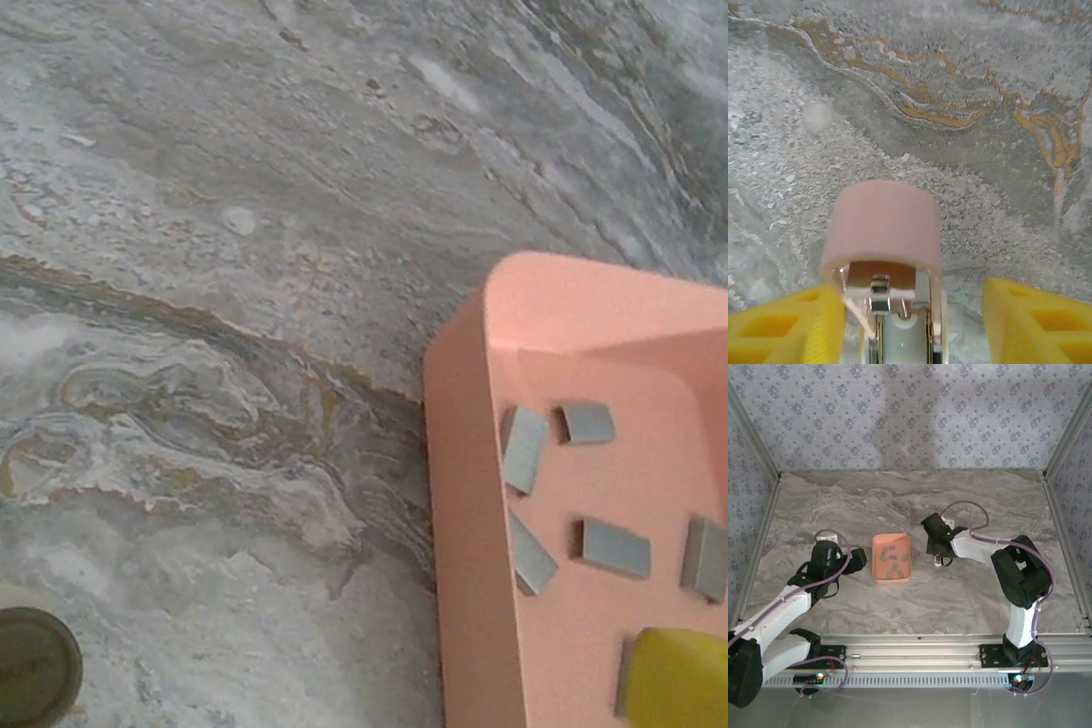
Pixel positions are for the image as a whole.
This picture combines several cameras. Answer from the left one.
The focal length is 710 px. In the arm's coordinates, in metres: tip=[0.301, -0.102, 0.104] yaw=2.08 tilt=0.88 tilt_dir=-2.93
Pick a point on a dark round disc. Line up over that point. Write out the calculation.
Dark round disc: at (13, 671)
Spot straight below the gripper: (151, 675)
Offset right in the picture ≈ -0.032 m
Offset up in the picture ≈ 0.001 m
Picture right, in the arm's axes = (cos(yaw), sin(yaw)) = (cos(2.08), sin(2.08)) = (-0.487, 0.873)
Picture up, in the arm's axes = (-sin(yaw), cos(yaw)) = (-0.873, -0.487)
Move = offset right × picture right + offset up × picture up = -0.032 × (-0.487, 0.873) + 0.001 × (-0.873, -0.487) = (0.015, -0.028) m
Target = tip + move = (0.301, -0.102) + (0.015, -0.028) = (0.316, -0.130) m
Length of the move = √(0.015² + (-0.028)²) = 0.032 m
Already lined up (within 0.02 m)? 0.032 ≥ 0.02, so no
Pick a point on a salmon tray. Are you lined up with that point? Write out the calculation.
Salmon tray: at (456, 564)
Spot straight below the gripper: (151, 675)
Offset right in the picture ≈ 0.076 m
Offset up in the picture ≈ 0.028 m
Picture right, in the arm's axes = (cos(yaw), sin(yaw)) = (cos(2.08), sin(2.08)) = (-0.487, 0.873)
Picture up, in the arm's axes = (-sin(yaw), cos(yaw)) = (-0.873, -0.487)
Move = offset right × picture right + offset up × picture up = 0.076 × (-0.487, 0.873) + 0.028 × (-0.873, -0.487) = (-0.061, 0.053) m
Target = tip + move = (0.301, -0.102) + (-0.061, 0.053) = (0.240, -0.049) m
Length of the move = √((-0.061)² + 0.053²) = 0.081 m
Lined up (within 0.02 m)? 0.081 ≥ 0.02, so no
